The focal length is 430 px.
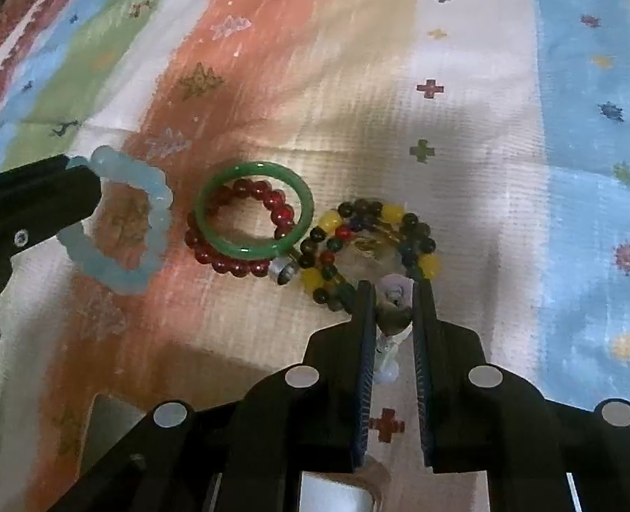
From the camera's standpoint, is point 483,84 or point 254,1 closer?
point 483,84

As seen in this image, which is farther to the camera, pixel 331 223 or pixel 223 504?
pixel 331 223

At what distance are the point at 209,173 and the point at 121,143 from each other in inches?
3.74

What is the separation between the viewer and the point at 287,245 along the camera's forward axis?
0.261m

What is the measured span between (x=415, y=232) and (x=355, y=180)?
5.4 cm

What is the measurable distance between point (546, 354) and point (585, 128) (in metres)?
0.163

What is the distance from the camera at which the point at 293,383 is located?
82mm

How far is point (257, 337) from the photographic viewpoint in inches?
9.77

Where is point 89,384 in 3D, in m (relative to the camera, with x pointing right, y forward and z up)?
(-0.152, 0.248, -0.088)

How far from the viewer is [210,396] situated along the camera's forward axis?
241 mm

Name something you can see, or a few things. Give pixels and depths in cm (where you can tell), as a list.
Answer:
- red bead bracelet [283, 216]
- multicolour bead bracelet [375, 254]
- striped cloth [610, 88]: 25.2 cm
- white-pink bead bracelet [392, 352]

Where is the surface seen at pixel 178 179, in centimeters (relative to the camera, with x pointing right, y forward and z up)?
(-10.0, 29.5, 5.2)

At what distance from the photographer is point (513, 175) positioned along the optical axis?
245mm

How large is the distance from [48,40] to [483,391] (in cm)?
59.6

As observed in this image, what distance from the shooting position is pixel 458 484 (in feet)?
0.640

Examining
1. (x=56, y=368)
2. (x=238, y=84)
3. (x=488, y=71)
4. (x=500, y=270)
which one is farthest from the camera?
(x=238, y=84)

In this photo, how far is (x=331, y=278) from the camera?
0.251 metres

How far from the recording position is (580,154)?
240mm
